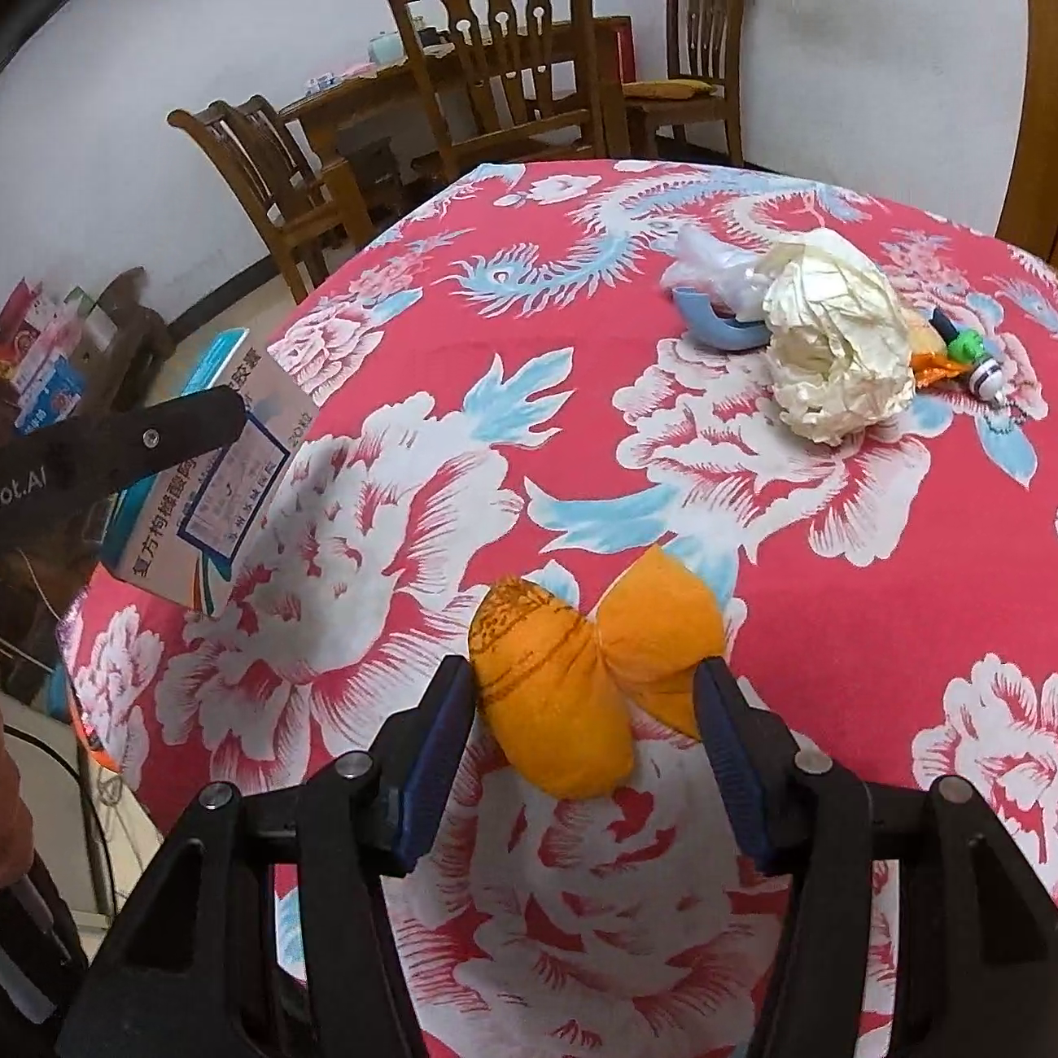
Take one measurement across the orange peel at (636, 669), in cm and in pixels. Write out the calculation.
Actual span ~ 6.1 cm
Opposite edges: (481, 702), (723, 652)
Apparent span = sqrt((723 - 481)**2 + (702 - 652)**2) = 247 px
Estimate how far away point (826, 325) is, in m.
0.12
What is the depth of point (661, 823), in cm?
10.9
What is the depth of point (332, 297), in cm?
28.5
